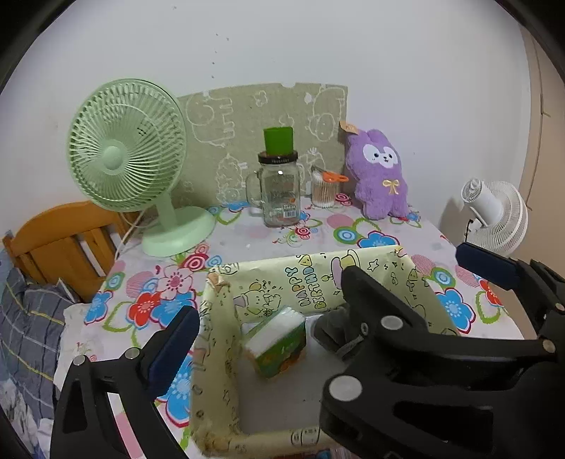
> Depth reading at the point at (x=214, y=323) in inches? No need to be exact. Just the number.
6
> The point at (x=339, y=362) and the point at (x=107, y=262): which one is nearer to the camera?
point at (x=339, y=362)
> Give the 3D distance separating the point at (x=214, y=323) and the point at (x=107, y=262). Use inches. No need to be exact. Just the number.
24
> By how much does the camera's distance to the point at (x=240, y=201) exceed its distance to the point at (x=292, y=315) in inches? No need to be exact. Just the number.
14
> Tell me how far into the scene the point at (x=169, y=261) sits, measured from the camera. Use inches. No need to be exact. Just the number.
14
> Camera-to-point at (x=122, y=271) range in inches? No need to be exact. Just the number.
13
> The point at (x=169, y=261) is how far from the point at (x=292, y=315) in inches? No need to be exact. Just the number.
11
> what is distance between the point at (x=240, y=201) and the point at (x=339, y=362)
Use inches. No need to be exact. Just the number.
17
